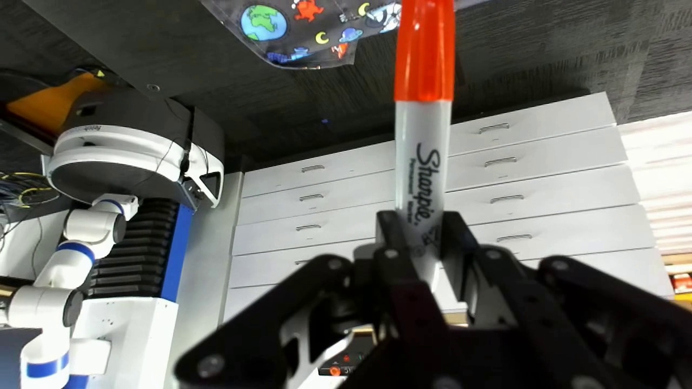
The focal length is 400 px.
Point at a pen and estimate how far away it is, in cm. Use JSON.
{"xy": [424, 72], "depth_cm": 14.4}
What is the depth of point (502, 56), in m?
1.448
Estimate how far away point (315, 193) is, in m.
1.999
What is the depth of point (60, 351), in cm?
122.1
